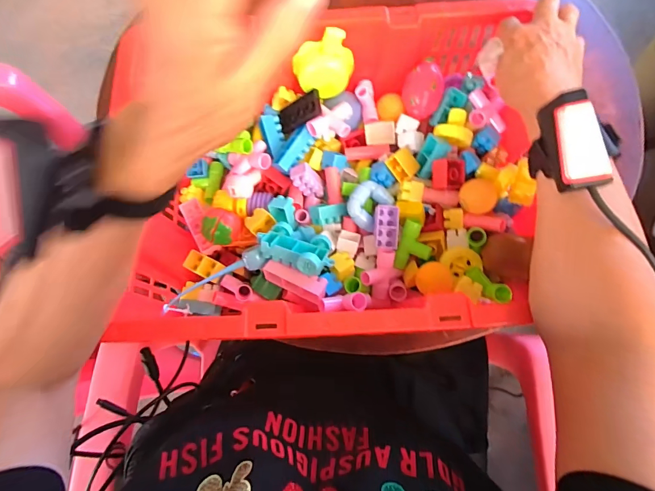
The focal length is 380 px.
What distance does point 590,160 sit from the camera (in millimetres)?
274

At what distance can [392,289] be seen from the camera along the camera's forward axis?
436 mm

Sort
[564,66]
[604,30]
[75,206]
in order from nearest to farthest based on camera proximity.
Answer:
[75,206] → [564,66] → [604,30]

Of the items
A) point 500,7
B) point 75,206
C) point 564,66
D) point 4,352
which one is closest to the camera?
point 75,206

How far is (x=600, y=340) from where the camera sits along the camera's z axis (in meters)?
0.25

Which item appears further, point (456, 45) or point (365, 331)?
point (456, 45)

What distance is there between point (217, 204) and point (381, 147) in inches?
8.48

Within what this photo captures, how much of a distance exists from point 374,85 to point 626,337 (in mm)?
384

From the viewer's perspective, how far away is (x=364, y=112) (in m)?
0.48

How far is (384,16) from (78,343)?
43.1cm

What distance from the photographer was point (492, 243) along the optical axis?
0.40 meters

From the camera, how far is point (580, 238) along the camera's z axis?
0.919 ft

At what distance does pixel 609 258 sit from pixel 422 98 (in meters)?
0.28

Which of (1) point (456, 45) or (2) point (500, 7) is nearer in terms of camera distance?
(2) point (500, 7)

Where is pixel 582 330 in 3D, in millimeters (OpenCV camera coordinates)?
(172, 57, 264)

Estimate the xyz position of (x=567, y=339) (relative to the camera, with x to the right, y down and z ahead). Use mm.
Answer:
(167, 65, 271)

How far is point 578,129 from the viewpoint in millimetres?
275

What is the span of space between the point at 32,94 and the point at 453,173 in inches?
26.14

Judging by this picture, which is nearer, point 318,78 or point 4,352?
point 4,352

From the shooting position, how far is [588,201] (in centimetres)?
27.9

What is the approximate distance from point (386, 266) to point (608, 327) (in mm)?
211

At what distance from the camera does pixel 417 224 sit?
0.42 m

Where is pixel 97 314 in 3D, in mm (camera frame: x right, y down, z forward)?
(-155, 46, 250)
